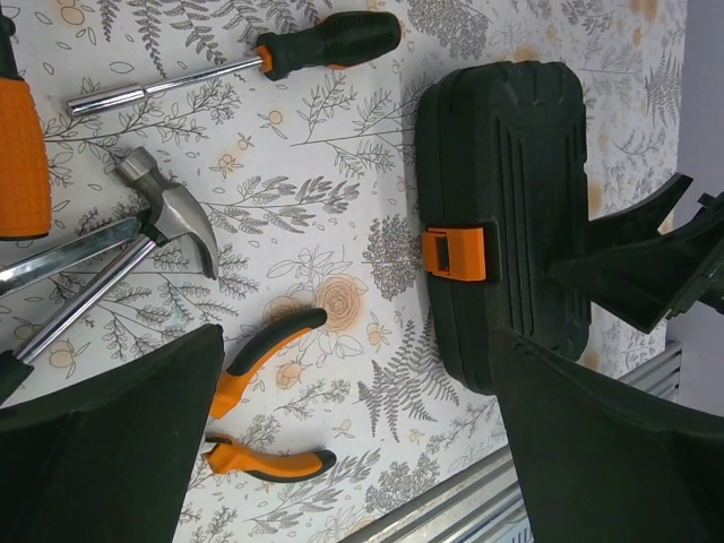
**how far forward must the claw go to be level with the hammer at (x=177, y=214)
[a] 8.3 centimeters
[b] 88.8 centimeters
[c] 18.4 centimeters
[d] 40.4 centimeters**
[a] 8.3 centimeters

**fingertips to the orange-handled screwdriver at (x=24, y=161), forward component along the gripper's pointing direction only?
[a] 13.3 centimeters
[b] 26.5 centimeters
[c] 52.9 centimeters
[d] 6.6 centimeters**
[d] 6.6 centimeters

**How far is the orange-handled screwdriver at (x=24, y=161) displaced sideways from the gripper fingers?
[a] right by 13.3 centimeters
[b] left by 13.3 centimeters**
[b] left by 13.3 centimeters

**How far does the orange-handled pliers at (x=230, y=455) sit to either side of the jaws?
[a] right by 7.3 centimeters
[b] left by 7.3 centimeters**
[b] left by 7.3 centimeters

